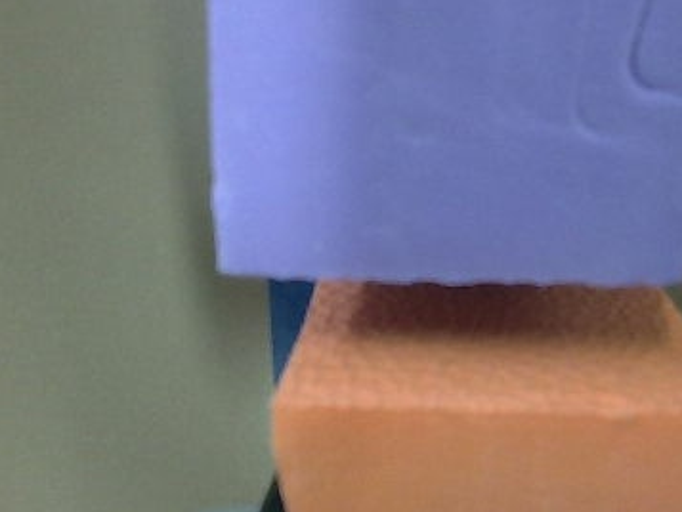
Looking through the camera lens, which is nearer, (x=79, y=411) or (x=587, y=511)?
(x=587, y=511)

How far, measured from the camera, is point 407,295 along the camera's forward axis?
0.129 m

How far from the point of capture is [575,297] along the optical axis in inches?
5.01

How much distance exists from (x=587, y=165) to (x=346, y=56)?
0.030 metres

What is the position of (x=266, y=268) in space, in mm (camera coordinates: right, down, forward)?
(-9, 1, 107)

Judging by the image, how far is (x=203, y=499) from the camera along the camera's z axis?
0.614 ft

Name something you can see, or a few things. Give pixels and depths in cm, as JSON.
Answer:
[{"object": "brown table", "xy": [12, 260], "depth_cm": 18.2}, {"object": "purple block", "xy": [461, 31], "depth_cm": 9.7}]

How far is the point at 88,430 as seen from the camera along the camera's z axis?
187 millimetres

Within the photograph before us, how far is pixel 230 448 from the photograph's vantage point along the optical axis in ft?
0.602

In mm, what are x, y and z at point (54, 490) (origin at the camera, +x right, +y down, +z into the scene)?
(-59, 48, 192)

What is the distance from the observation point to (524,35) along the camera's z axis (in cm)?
9.6

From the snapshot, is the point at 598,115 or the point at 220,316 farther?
the point at 220,316

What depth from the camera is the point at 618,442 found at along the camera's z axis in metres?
0.098

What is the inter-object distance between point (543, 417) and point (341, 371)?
0.97 inches

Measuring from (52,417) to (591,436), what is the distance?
0.410 ft

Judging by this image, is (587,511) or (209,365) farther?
(209,365)

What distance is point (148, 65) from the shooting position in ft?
0.552
